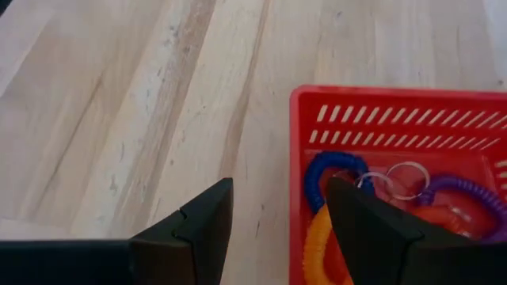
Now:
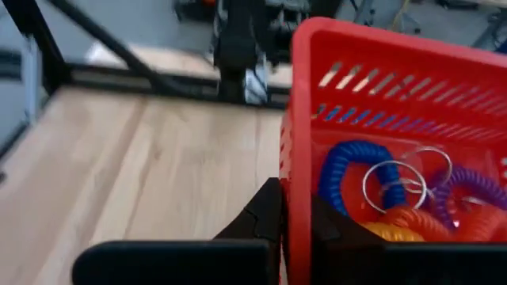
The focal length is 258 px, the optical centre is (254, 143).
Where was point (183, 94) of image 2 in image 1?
out of view
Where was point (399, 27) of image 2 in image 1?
out of view
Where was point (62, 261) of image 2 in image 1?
[159, 84]
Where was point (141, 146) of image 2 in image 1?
out of view
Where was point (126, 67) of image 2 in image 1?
out of view
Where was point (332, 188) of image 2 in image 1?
moved
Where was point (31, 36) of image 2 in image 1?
out of view
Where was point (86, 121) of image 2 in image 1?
out of view
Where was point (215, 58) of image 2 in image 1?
out of view
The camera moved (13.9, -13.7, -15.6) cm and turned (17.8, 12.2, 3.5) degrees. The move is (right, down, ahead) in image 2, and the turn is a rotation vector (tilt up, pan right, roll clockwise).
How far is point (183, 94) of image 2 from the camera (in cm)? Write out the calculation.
Same point in image 1: out of view, so can't triangulate
Depth by eye ≈ 56.2 cm
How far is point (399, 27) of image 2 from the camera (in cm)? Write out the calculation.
Same point in image 1: out of view, so can't triangulate
Depth by eye ≈ 295.4 cm
